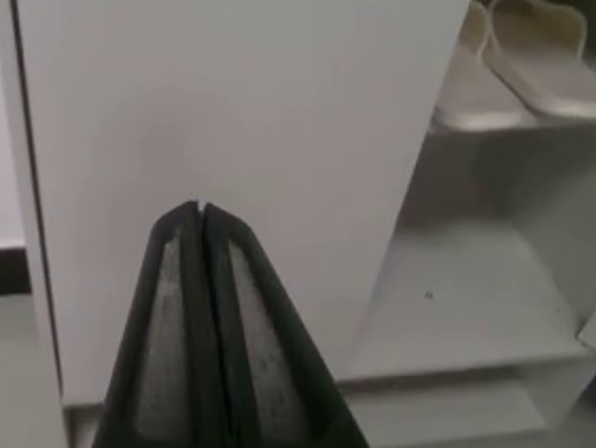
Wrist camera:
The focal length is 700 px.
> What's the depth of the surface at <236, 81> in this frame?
38.3cm
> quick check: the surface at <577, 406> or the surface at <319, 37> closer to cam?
the surface at <319, 37>
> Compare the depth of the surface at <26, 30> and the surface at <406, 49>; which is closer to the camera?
the surface at <26, 30>
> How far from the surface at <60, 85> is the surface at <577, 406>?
69.8cm
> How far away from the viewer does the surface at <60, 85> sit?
34.5cm
